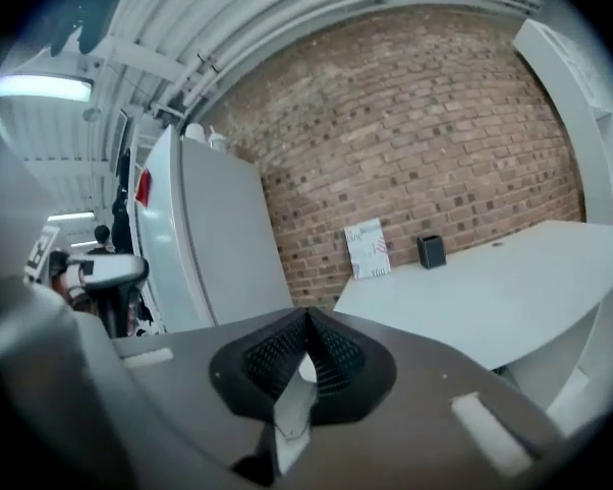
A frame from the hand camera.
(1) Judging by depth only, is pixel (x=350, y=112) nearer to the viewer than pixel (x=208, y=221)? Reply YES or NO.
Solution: NO
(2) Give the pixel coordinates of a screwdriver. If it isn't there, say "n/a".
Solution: n/a
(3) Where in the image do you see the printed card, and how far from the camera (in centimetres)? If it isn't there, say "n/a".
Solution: (x=368, y=249), 67.3 cm
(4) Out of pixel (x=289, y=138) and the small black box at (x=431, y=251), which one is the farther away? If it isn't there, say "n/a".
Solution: pixel (x=289, y=138)
